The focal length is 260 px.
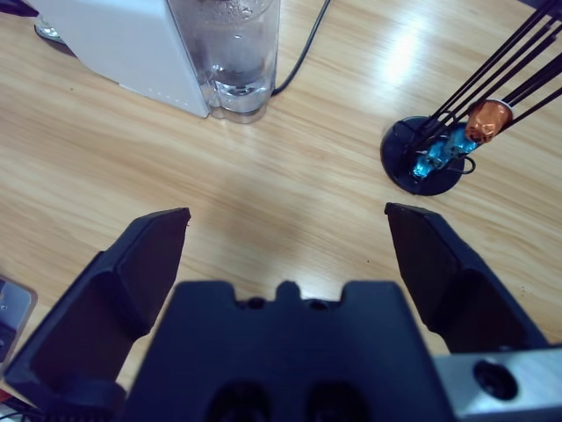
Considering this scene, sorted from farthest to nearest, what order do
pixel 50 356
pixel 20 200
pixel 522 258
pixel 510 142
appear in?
pixel 510 142 > pixel 522 258 > pixel 20 200 > pixel 50 356

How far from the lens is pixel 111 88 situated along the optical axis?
0.34 metres

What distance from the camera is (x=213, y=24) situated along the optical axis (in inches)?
7.92

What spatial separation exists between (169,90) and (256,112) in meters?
0.10

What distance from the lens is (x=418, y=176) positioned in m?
0.31

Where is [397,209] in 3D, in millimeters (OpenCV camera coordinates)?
(47, -5, 112)

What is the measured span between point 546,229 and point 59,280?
2.014ft

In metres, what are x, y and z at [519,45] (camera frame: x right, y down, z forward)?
(0.363, -0.278, 0.392)

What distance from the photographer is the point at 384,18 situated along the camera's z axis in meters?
0.39

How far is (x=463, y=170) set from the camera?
342 millimetres

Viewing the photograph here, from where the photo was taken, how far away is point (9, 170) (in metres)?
0.31

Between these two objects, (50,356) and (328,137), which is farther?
(328,137)

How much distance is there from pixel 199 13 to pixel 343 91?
0.22 metres

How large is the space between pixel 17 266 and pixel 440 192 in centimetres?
51.6

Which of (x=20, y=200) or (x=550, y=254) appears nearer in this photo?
(x=20, y=200)

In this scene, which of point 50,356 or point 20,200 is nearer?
point 50,356

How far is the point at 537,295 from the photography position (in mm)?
327

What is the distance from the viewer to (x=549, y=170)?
360 mm

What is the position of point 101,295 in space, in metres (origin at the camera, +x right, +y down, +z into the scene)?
(-0.051, 0.020, 0.071)

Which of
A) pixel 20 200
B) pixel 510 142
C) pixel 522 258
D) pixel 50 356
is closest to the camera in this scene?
pixel 50 356

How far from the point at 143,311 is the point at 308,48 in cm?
40.5

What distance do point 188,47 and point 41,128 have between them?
243mm

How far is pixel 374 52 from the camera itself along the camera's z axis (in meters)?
0.38
